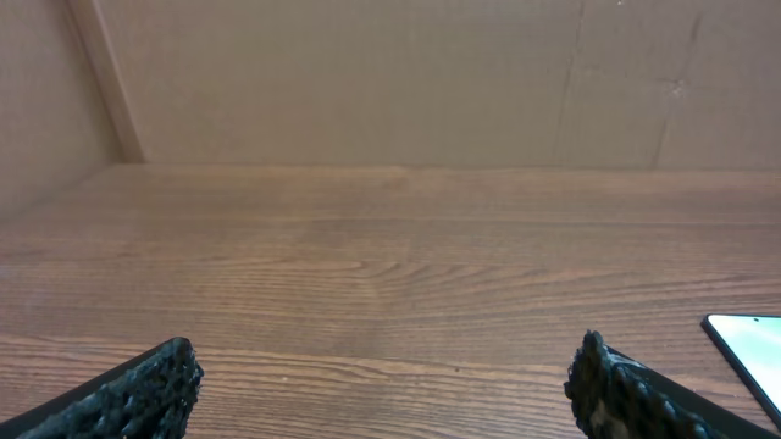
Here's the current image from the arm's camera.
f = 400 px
Laterally, the phone @ x=745, y=334 lies away from the gripper tips by 0.273 m to the right.
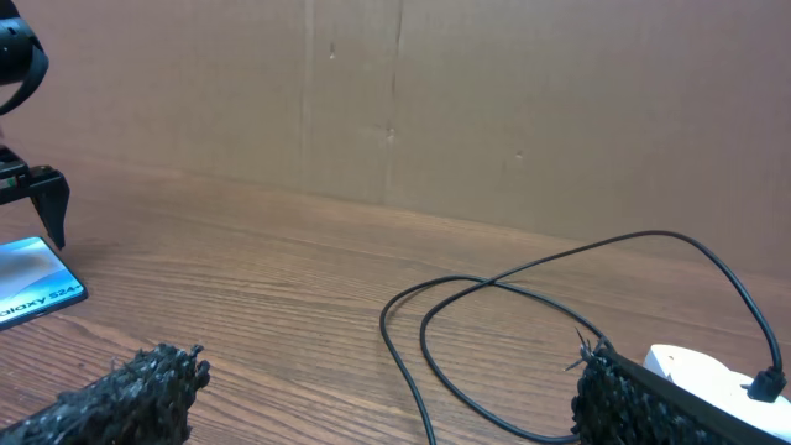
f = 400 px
Laterally, the black plug @ x=764, y=389 lies away from the gripper tips by 0.247 m to the right.
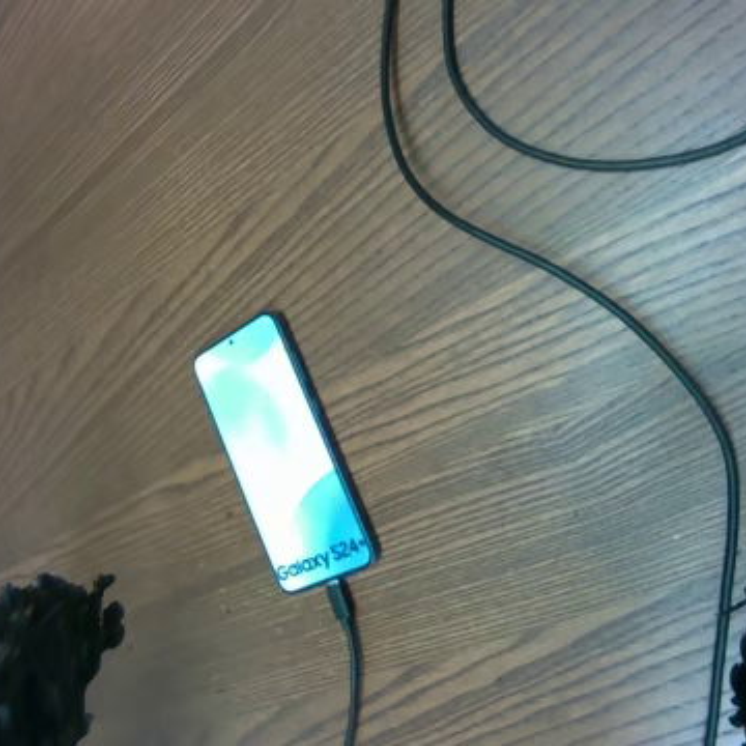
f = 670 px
Laterally, the phone @ x=266, y=413 lies away from the gripper tips by 0.099 m to the left.
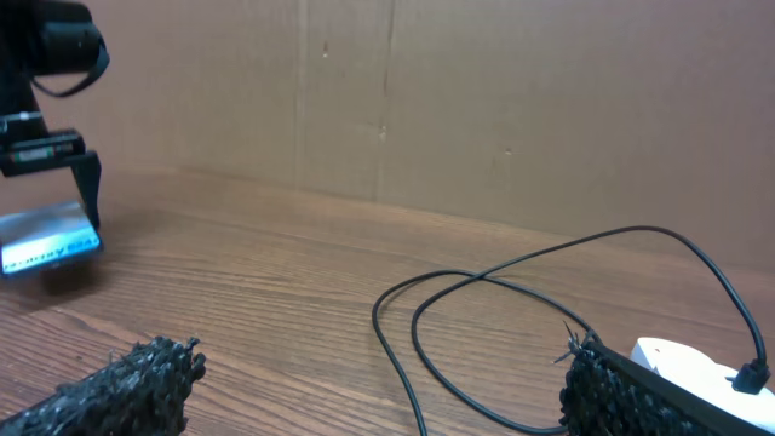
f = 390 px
Laterally, the black plug @ x=752, y=377 lies away from the gripper tips by 0.249 m to the right.
